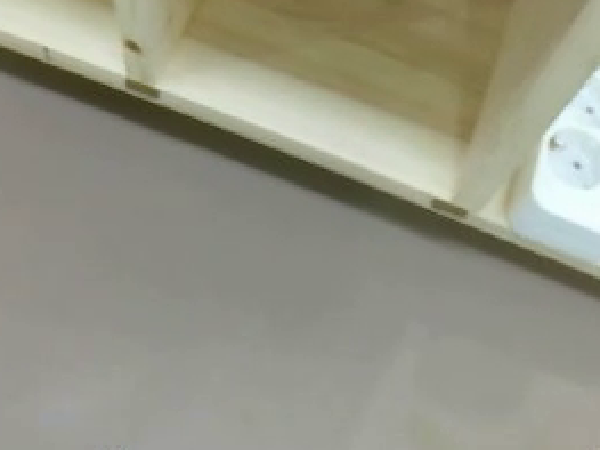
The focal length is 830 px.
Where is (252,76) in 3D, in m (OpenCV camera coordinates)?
(-0.028, -0.084, 0.465)

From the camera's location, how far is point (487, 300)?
50.9 cm

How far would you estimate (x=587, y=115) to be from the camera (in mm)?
464

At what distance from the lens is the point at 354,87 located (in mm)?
469

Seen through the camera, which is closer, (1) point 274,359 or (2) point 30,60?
(1) point 274,359

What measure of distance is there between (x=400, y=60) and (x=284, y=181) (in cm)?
10.7

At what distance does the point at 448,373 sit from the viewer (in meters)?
0.490

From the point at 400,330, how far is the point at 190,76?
0.641 feet

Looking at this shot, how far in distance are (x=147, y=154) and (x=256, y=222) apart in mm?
83

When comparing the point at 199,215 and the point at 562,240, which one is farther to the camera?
the point at 199,215

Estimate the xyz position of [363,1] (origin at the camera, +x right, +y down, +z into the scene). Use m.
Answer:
(0.038, -0.137, 0.493)

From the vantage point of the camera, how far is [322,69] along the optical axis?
47.2 centimetres

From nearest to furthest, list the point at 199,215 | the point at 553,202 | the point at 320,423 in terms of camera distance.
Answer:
the point at 553,202 < the point at 320,423 < the point at 199,215

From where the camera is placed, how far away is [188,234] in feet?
1.657

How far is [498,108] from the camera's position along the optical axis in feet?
1.286

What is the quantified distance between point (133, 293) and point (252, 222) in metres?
0.085

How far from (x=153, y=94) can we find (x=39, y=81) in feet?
0.366

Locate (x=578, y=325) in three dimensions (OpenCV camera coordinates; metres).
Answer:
(0.179, 0.064, 0.509)

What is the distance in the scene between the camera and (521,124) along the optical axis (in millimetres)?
359

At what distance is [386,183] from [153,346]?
165 mm

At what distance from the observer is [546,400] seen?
49.0 cm

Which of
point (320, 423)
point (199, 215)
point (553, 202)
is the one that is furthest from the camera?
point (199, 215)

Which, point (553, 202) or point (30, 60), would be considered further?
point (30, 60)
